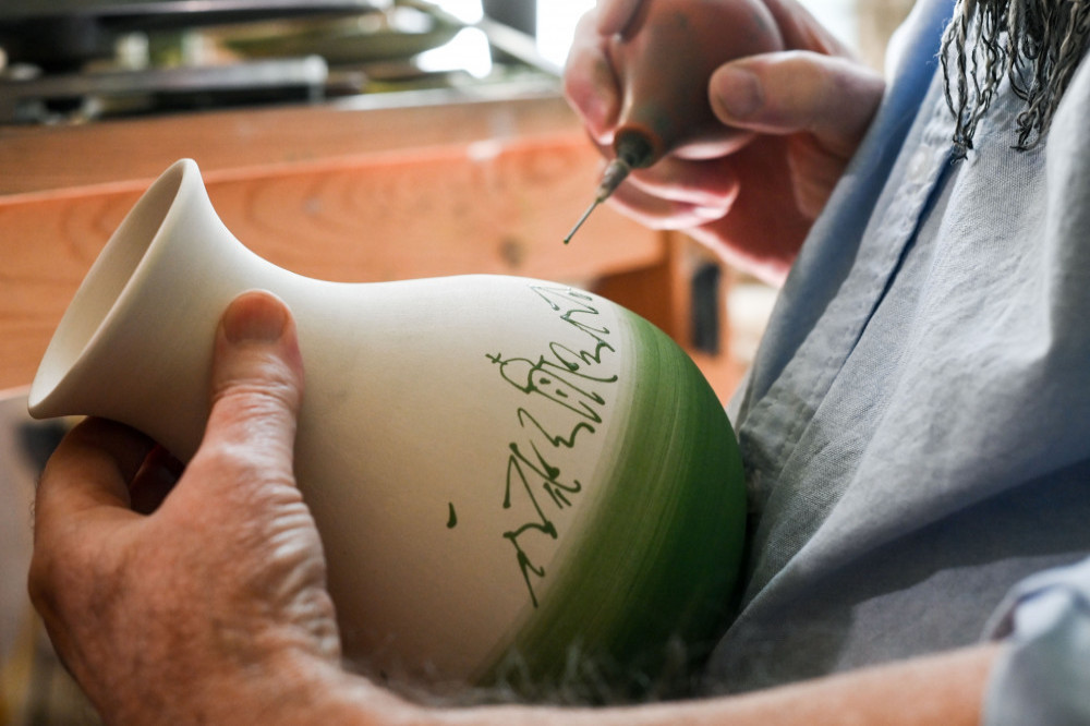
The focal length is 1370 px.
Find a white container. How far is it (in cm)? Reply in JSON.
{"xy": [444, 449], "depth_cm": 37.6}
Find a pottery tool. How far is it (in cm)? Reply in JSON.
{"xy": [618, 170], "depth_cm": 51.4}
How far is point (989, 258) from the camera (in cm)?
37.3
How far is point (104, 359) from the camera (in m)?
0.361
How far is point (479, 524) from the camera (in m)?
0.373
